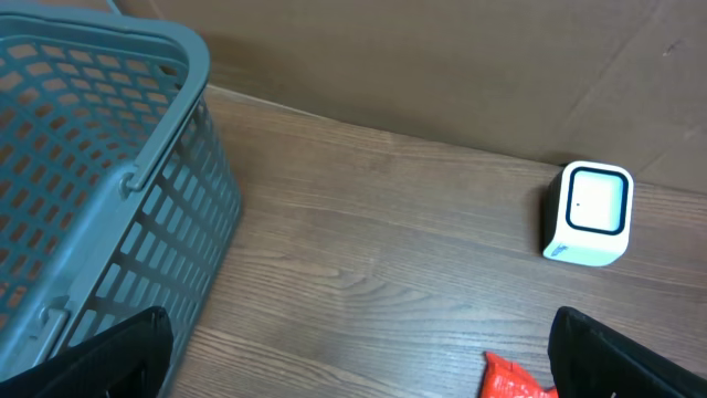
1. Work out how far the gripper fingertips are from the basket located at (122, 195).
I'd put it at 24.9 centimetres.
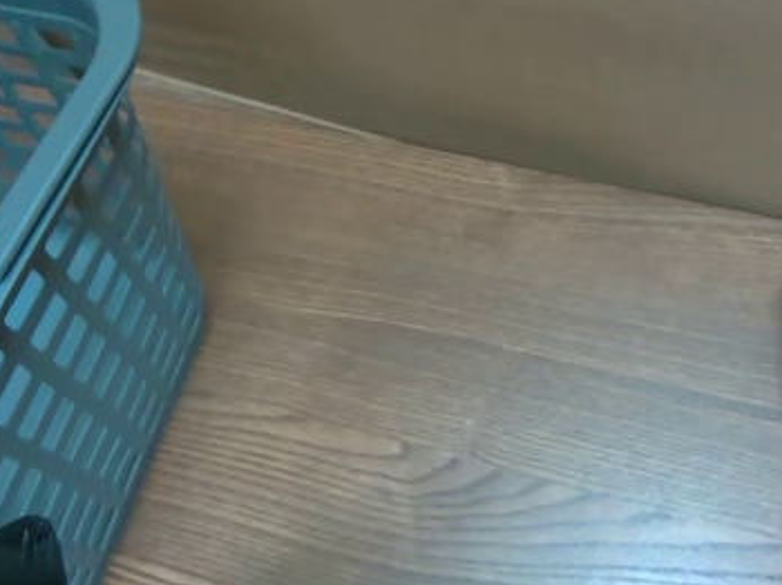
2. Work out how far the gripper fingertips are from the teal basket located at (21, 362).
I'd put it at 28.9 centimetres.
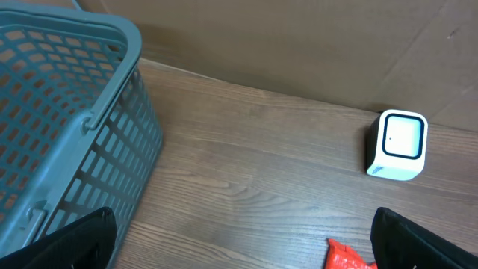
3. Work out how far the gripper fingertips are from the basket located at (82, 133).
I'd put it at 24.9 centimetres.
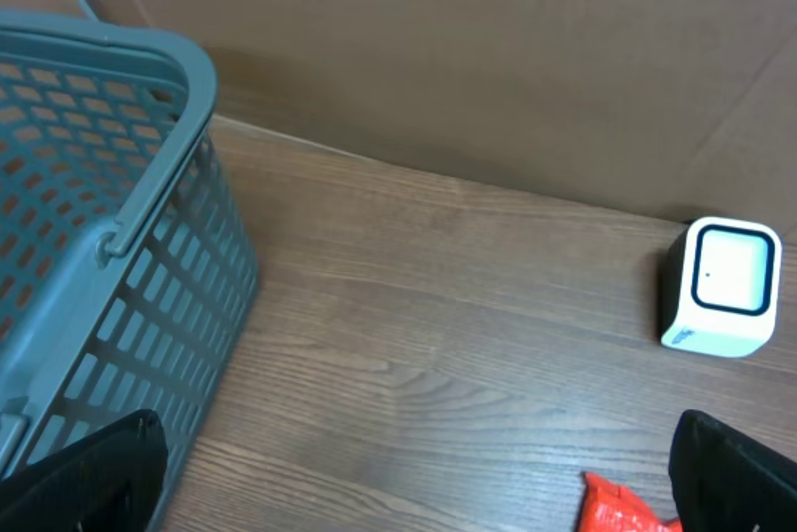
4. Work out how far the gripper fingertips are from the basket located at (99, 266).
I'd put it at 24.7 centimetres.
